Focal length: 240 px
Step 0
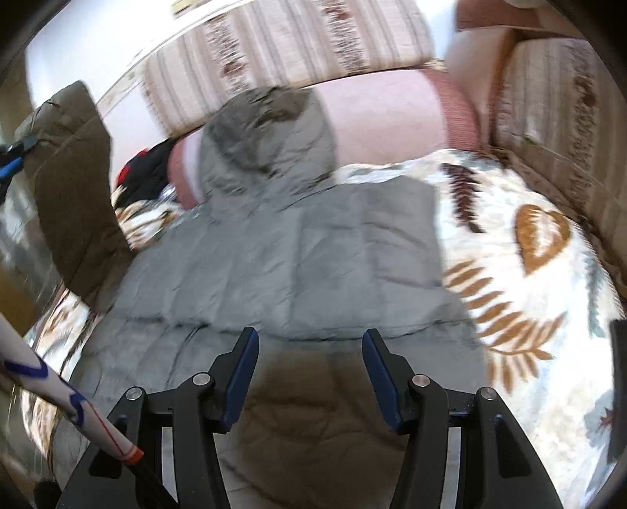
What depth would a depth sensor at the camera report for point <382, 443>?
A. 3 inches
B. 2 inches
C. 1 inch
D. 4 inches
D
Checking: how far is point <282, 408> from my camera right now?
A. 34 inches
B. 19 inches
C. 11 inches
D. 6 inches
D
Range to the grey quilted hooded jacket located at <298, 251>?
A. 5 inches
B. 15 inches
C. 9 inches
C
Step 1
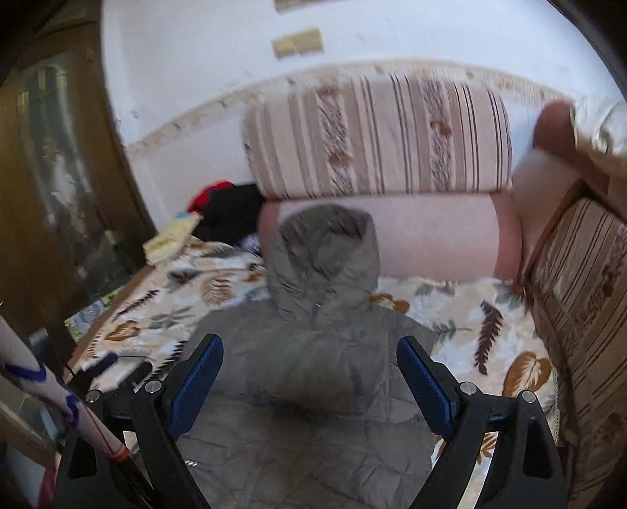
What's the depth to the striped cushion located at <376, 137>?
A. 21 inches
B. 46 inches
A
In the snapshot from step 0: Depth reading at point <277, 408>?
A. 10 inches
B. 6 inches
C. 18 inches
B
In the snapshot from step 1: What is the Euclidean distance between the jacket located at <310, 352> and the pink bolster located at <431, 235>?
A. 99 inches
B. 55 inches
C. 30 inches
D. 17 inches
D
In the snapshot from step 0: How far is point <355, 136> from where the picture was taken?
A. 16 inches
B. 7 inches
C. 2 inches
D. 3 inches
A
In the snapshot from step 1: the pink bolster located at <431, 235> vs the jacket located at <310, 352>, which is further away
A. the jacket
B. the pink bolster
B
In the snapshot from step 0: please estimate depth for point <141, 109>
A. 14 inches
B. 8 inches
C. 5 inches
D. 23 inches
D
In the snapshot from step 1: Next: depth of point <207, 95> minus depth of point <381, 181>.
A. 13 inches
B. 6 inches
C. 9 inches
B
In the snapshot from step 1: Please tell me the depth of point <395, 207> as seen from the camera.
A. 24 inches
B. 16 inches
A
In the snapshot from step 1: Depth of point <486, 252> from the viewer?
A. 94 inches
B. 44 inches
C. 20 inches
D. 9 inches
C
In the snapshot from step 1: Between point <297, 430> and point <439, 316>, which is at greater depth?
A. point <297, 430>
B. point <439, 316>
B
